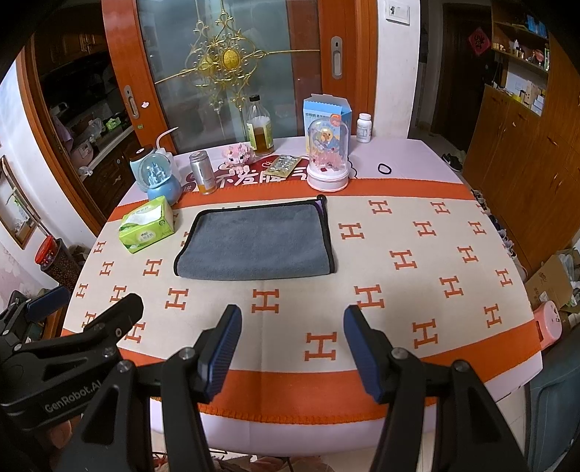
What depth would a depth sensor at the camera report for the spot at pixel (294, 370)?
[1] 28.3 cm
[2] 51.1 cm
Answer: 1
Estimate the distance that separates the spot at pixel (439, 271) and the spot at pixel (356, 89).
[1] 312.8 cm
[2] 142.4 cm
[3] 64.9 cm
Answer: 3
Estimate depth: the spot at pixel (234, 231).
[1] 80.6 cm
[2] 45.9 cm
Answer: 2
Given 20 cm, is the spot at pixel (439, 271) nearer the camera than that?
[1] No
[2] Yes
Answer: 1
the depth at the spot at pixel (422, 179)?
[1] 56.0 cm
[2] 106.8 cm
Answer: 1
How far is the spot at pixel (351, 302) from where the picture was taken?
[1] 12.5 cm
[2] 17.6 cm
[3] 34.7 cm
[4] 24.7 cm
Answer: 3
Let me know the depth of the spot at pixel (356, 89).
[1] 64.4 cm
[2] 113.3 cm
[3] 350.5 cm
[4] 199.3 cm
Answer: 1
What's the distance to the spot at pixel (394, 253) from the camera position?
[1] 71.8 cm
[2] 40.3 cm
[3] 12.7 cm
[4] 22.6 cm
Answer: 2
